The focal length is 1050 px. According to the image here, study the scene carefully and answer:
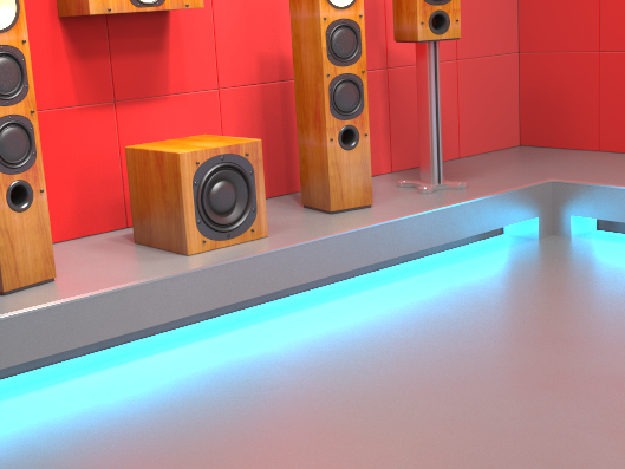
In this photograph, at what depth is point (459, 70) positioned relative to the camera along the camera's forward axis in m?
5.34

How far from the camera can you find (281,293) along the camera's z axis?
3.95 m

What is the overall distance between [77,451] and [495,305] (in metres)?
1.66

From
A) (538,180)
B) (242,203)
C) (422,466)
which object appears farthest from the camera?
(538,180)

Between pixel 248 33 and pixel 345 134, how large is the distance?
0.63 meters

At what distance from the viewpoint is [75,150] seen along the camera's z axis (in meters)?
3.96

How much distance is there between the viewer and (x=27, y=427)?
9.27 ft

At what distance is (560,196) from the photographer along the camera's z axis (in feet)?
15.2

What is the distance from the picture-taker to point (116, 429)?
277cm

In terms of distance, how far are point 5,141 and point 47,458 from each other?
1051mm

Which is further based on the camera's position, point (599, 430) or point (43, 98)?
point (43, 98)

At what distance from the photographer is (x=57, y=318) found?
10.2 ft

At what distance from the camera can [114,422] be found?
2826 mm

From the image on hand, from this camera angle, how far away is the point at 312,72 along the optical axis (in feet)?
13.5

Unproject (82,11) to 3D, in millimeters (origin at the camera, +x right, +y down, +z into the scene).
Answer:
(-816, -790, 3711)

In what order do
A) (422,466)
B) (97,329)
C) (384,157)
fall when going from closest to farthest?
1. (422,466)
2. (97,329)
3. (384,157)

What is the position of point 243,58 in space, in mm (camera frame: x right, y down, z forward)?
(-290, -743, 4433)

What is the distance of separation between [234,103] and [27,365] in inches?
63.1

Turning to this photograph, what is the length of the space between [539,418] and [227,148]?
1525 millimetres

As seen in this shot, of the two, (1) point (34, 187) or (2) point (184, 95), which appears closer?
(1) point (34, 187)

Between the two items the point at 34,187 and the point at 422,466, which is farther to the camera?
the point at 34,187

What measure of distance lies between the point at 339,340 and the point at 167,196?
2.62ft

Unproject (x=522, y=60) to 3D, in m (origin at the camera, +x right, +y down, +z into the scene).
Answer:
(1.12, -0.93, 5.63)
